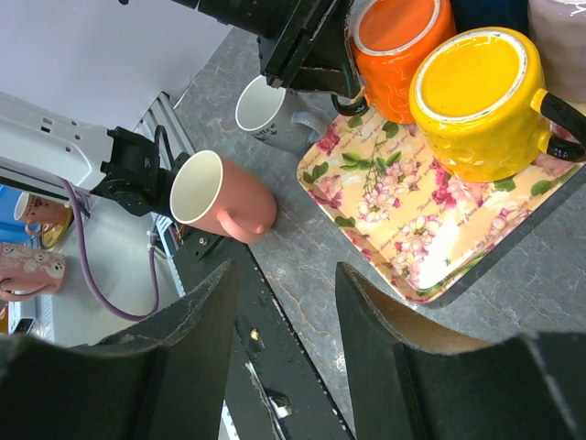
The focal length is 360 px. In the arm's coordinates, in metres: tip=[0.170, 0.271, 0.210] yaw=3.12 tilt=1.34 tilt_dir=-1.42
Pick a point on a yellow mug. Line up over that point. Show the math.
Yellow mug: at (481, 101)
Spot straight below the gripper: (427, 321)
Gap right in the picture ~ 0.081 m
Gap up in the picture ~ 0.121 m
Picture right, in the arm's axes = (cos(yaw), sin(yaw)) = (cos(3.12), sin(3.12)) = (-1.000, 0.022)
Picture up, in the arm's axes = (-sin(yaw), cos(yaw)) = (-0.022, -1.000)
Move = gap right * picture right + gap up * picture up = 0.081 * (-1.000, 0.022) + 0.121 * (-0.022, -1.000) = (-0.084, -0.119) m
Target = tip + move = (0.170, 0.271) + (-0.084, -0.119) = (0.086, 0.152) m
Length of the move = sqrt((-0.084)**2 + (-0.119)**2) = 0.146 m
Already lined up (within 0.02 m)? 0.146 >= 0.02, so no
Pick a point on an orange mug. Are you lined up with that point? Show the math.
Orange mug: at (396, 32)
Spot straight below the gripper: (427, 321)
Gap right in the picture ~ 0.038 m, after correcting for the viewing angle (in raw pixels, the point is left of the landing spot)
Gap up in the picture ~ 0.212 m
Picture right, in the arm's axes = (cos(yaw), sin(yaw)) = (cos(3.12), sin(3.12)) = (-1.000, 0.022)
Picture up, in the arm's axes = (-sin(yaw), cos(yaw)) = (-0.022, -1.000)
Move = gap right * picture right + gap up * picture up = 0.038 * (-1.000, 0.022) + 0.212 * (-0.022, -1.000) = (-0.043, -0.211) m
Target = tip + move = (0.170, 0.271) + (-0.043, -0.211) = (0.127, 0.060) m
Length of the move = sqrt((-0.043)**2 + (-0.211)**2) = 0.215 m
Lined up (within 0.02 m)? 0.215 >= 0.02, so no
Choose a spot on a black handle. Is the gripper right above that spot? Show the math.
Black handle: at (554, 109)
Spot straight below the gripper: (427, 321)
Gap right in the picture ~ 0.117 m
Gap up in the picture ~ 0.106 m
Picture right, in the arm's axes = (cos(yaw), sin(yaw)) = (cos(3.12), sin(3.12)) = (-1.000, 0.022)
Picture up, in the arm's axes = (-sin(yaw), cos(yaw)) = (-0.022, -1.000)
Move = gap right * picture right + gap up * picture up = 0.117 * (-1.000, 0.022) + 0.106 * (-0.022, -1.000) = (-0.119, -0.103) m
Target = tip + move = (0.170, 0.271) + (-0.119, -0.103) = (0.051, 0.168) m
Length of the move = sqrt((-0.119)**2 + (-0.103)**2) = 0.157 m
Lined up (within 0.02 m)? 0.157 >= 0.02, so no
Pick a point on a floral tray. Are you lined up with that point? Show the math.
Floral tray: at (424, 225)
Spot straight below the gripper: (427, 321)
Gap right in the picture ~ 0.011 m
Gap up in the picture ~ 0.081 m
Picture right, in the arm's axes = (cos(yaw), sin(yaw)) = (cos(3.12), sin(3.12)) = (-1.000, 0.022)
Picture up, in the arm's axes = (-sin(yaw), cos(yaw)) = (-0.022, -1.000)
Move = gap right * picture right + gap up * picture up = 0.011 * (-1.000, 0.022) + 0.081 * (-0.022, -1.000) = (-0.013, -0.081) m
Target = tip + move = (0.170, 0.271) + (-0.013, -0.081) = (0.157, 0.190) m
Length of the move = sqrt((-0.013)**2 + (-0.081)**2) = 0.082 m
Lined up (within 0.02 m)? 0.082 >= 0.02, so no
